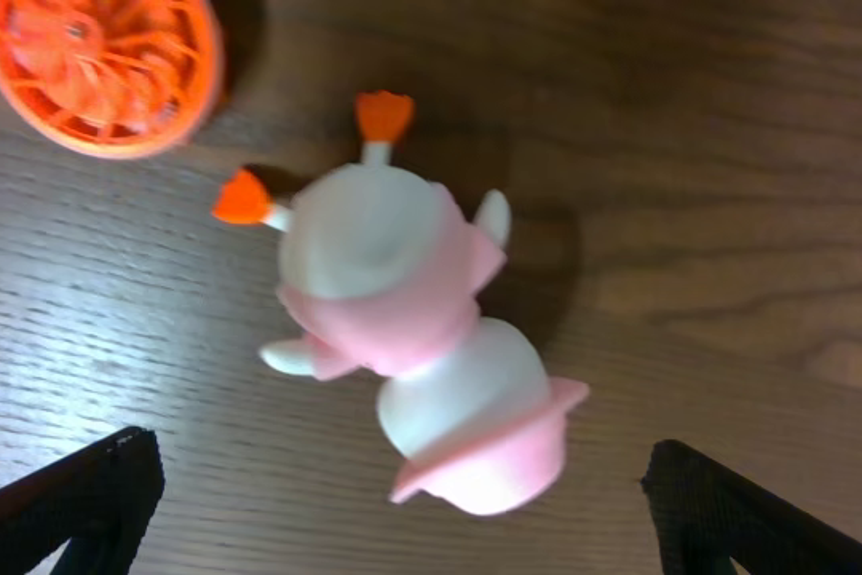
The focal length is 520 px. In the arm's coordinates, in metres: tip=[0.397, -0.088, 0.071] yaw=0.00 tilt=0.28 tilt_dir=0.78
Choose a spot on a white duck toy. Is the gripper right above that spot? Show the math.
White duck toy: at (388, 262)
Where the gripper would land: (365, 378)
Offset right in the picture ≈ 0.005 m
Offset up in the picture ≈ 0.032 m
Picture right, in the arm's axes = (cos(yaw), sin(yaw)) = (cos(0.00), sin(0.00)) = (1.000, 0.000)
Picture up, in the arm's axes = (-sin(yaw), cos(yaw)) = (0.000, 1.000)
Move = offset right · picture right + offset up · picture up = 0.005 · (1.000, 0.000) + 0.032 · (0.000, 1.000) = (0.005, 0.032) m
New position = tip + move = (0.397, -0.088) + (0.005, 0.032) = (0.402, -0.056) m
Distance to move = √(0.005² + 0.032²) = 0.032 m
Lined up (within 0.02 m)? 0.032 ≥ 0.02, so no
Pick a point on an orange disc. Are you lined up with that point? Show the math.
Orange disc: at (104, 64)
Where the gripper would land: (365, 378)
Offset right in the picture ≈ -0.058 m
Offset up in the picture ≈ 0.077 m
Picture right, in the arm's axes = (cos(yaw), sin(yaw)) = (cos(0.00), sin(0.00)) = (1.000, 0.000)
Picture up, in the arm's axes = (-sin(yaw), cos(yaw)) = (0.000, 1.000)
Move = offset right · picture right + offset up · picture up = -0.058 · (1.000, 0.000) + 0.077 · (0.000, 1.000) = (-0.058, 0.077) m
New position = tip + move = (0.397, -0.088) + (-0.058, 0.077) = (0.339, -0.011) m
Distance to move = √((-0.058)² + 0.077²) = 0.096 m
Lined up (within 0.02 m)? 0.096 ≥ 0.02, so no
